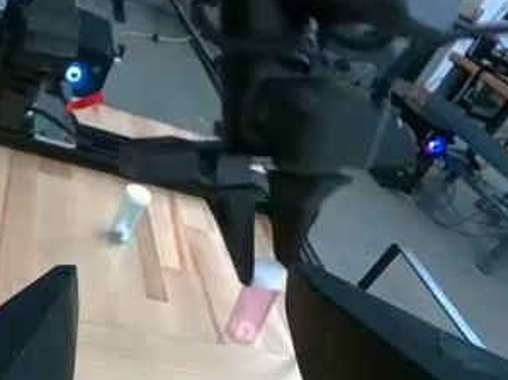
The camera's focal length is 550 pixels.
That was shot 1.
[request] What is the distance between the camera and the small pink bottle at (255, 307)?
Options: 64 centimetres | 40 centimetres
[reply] 40 centimetres
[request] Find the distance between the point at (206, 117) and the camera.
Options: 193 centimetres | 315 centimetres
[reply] 315 centimetres
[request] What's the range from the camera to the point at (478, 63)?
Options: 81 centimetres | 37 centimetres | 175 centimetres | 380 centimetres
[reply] 380 centimetres
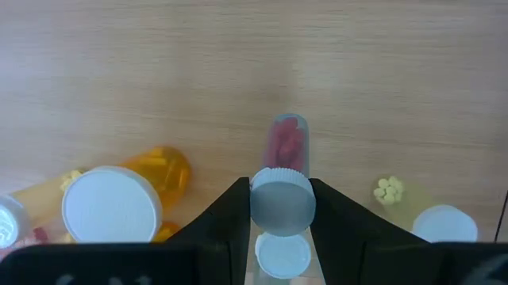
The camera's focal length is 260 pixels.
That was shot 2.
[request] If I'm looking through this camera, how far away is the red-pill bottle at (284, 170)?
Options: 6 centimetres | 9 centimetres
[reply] 9 centimetres
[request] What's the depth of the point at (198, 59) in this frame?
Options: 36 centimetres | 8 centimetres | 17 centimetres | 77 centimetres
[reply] 17 centimetres
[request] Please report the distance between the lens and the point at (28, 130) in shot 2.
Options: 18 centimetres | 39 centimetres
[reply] 18 centimetres
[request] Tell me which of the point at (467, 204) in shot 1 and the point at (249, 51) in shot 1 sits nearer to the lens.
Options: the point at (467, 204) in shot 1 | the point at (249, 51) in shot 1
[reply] the point at (249, 51) in shot 1
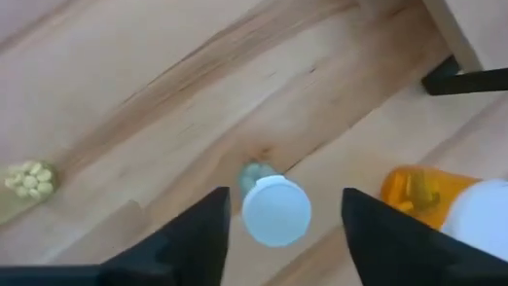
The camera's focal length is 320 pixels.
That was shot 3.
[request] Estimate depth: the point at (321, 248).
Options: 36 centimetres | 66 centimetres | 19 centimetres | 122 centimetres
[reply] 19 centimetres
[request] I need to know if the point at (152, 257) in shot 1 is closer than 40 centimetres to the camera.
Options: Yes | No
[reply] No
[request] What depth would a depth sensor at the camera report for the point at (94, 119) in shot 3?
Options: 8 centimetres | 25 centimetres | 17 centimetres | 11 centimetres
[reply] 17 centimetres
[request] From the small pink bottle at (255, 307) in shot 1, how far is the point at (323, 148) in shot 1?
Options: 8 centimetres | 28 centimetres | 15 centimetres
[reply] 15 centimetres
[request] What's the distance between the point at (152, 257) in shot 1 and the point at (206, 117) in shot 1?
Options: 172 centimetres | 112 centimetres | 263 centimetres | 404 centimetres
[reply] 263 centimetres
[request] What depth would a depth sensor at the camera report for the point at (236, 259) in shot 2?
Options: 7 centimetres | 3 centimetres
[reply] 7 centimetres
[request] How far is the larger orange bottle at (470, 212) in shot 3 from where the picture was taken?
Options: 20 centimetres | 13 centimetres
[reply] 13 centimetres
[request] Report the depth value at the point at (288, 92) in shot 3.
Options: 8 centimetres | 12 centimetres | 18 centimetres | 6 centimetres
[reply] 18 centimetres
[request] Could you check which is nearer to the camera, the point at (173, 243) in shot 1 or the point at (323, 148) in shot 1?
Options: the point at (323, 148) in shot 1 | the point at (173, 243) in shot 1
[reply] the point at (323, 148) in shot 1
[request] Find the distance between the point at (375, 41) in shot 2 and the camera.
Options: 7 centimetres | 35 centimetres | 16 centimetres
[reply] 16 centimetres
